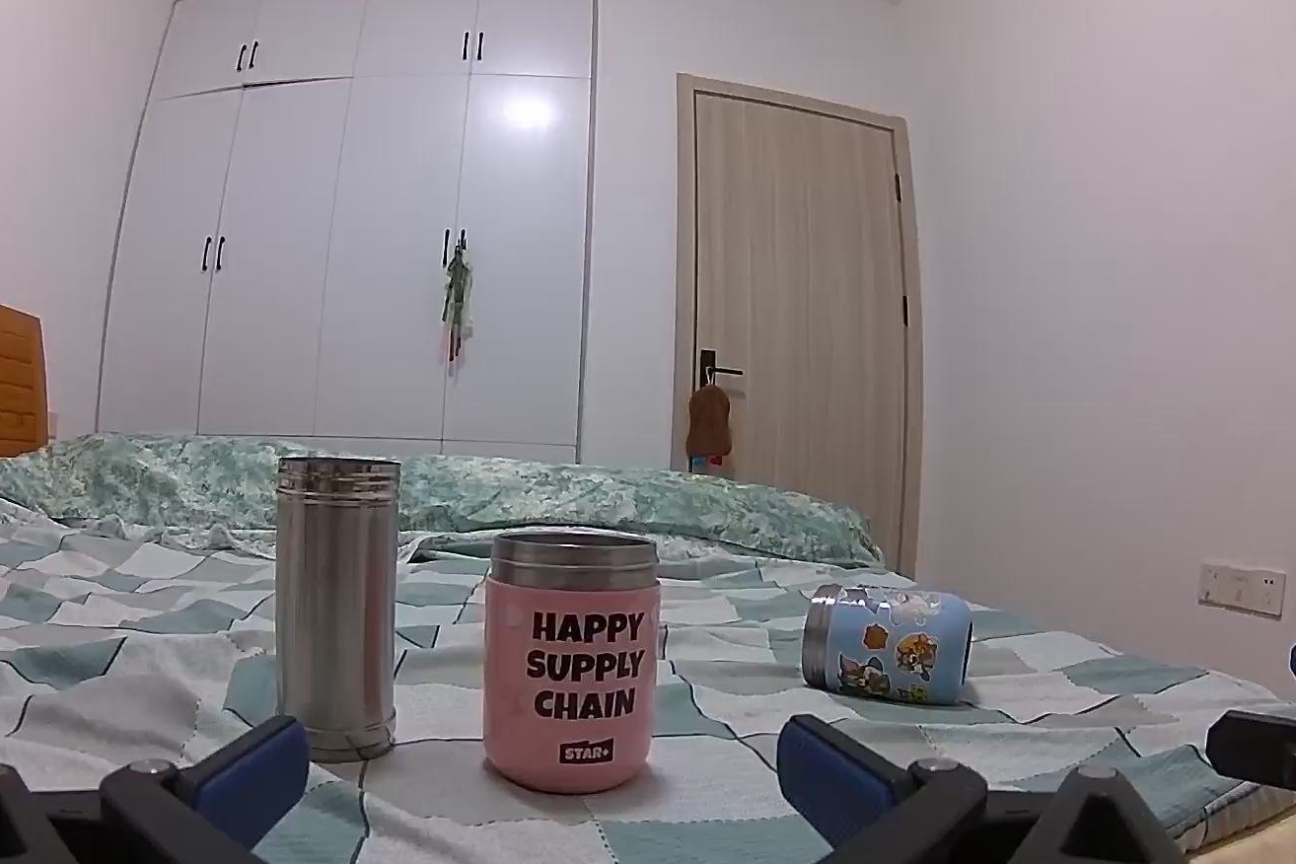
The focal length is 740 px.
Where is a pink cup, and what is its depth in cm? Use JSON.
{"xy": [573, 600], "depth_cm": 31.3}
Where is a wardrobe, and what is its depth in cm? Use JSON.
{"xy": [337, 128], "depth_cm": 225.6}
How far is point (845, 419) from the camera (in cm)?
240.1
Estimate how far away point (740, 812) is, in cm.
29.4
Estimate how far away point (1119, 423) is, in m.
1.431
